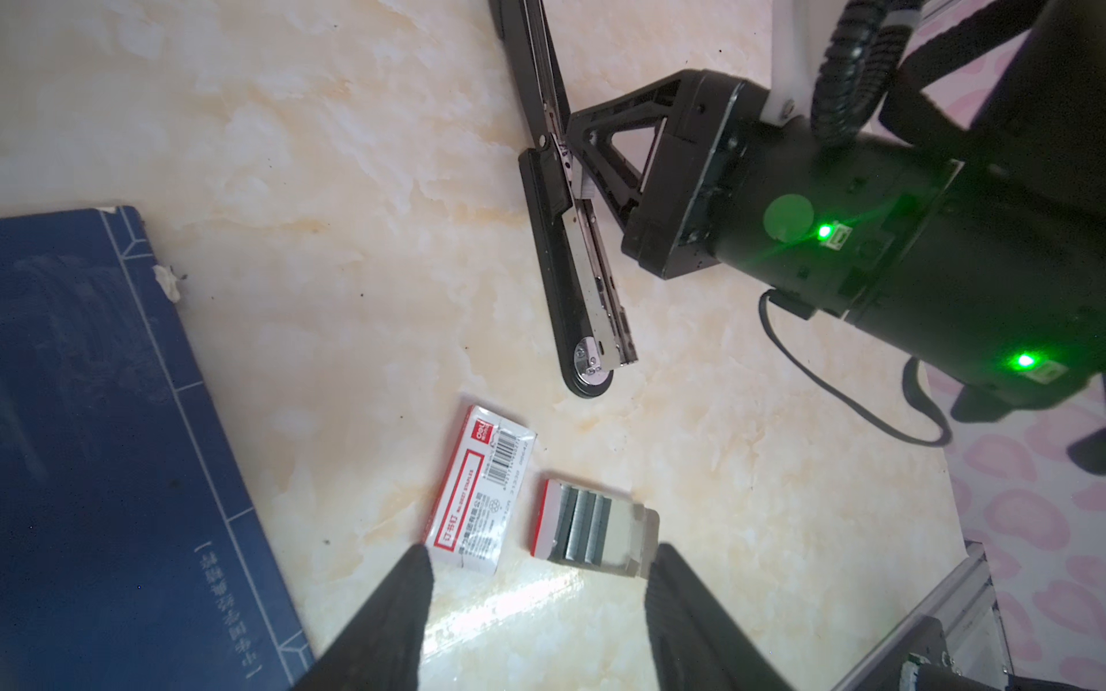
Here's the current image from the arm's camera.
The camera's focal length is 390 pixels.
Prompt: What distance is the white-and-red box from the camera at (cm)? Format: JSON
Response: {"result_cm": 18.4}

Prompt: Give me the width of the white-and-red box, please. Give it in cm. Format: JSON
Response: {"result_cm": 3.8}

